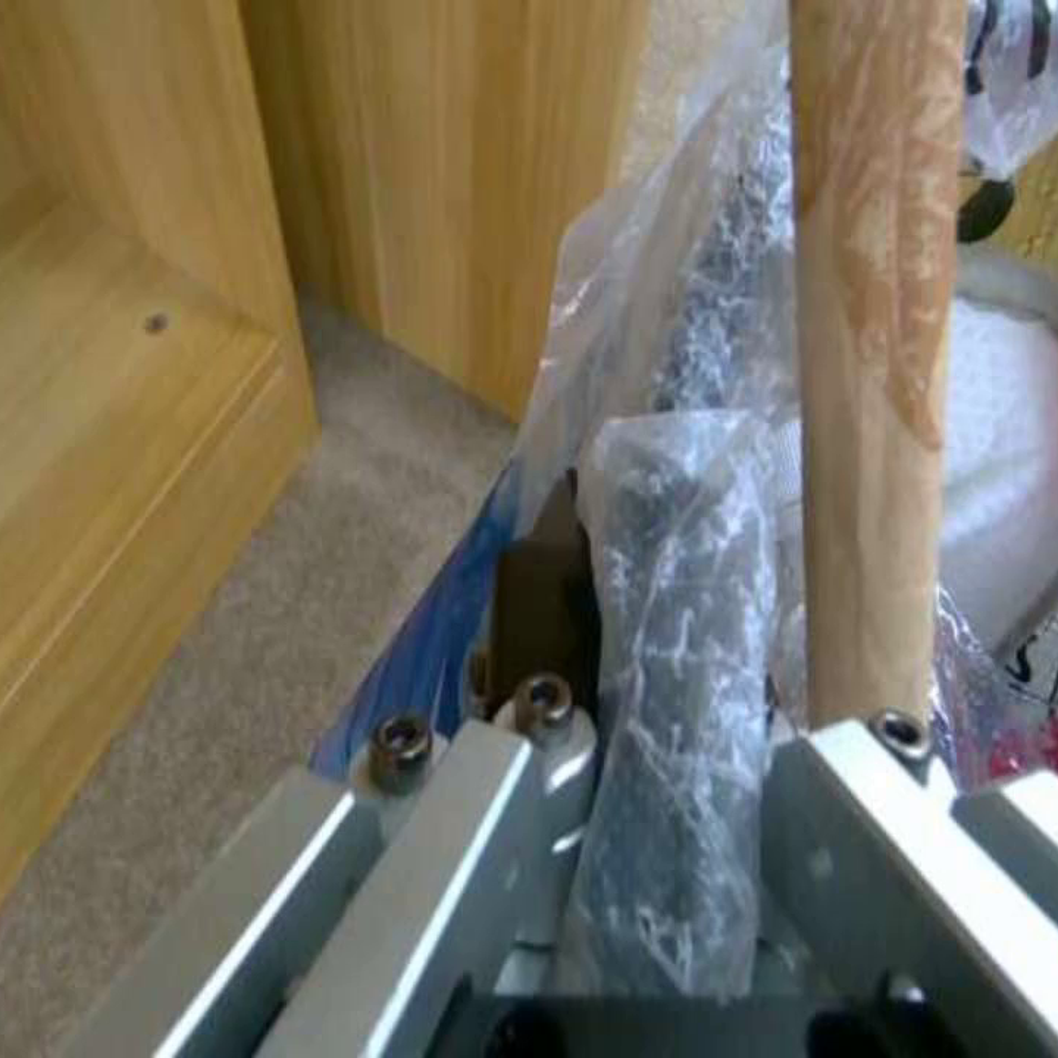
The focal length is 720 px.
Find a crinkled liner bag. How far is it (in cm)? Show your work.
Location: (673, 487)
Edges: (599, 698), (764, 706)
Apparent size = √((764 − 599)² + (706 − 698)²) = 165 px
Actual size ≈ 2.1 cm
Depth = focal length × actual size ÷ apparent size = 720 × 2.1 ÷ 165 = 9.2 cm
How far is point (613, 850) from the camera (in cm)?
8.9
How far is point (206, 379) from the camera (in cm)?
43.0
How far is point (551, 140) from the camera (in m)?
0.396
